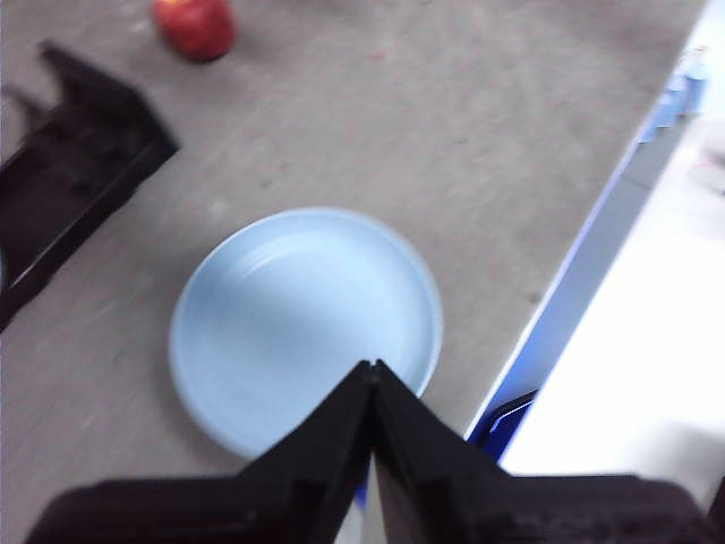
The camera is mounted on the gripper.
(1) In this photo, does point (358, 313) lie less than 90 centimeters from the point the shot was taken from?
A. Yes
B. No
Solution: A
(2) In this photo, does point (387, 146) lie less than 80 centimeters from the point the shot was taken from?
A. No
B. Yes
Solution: B
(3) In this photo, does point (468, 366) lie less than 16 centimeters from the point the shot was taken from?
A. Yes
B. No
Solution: B
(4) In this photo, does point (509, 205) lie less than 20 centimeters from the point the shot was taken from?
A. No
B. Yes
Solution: A
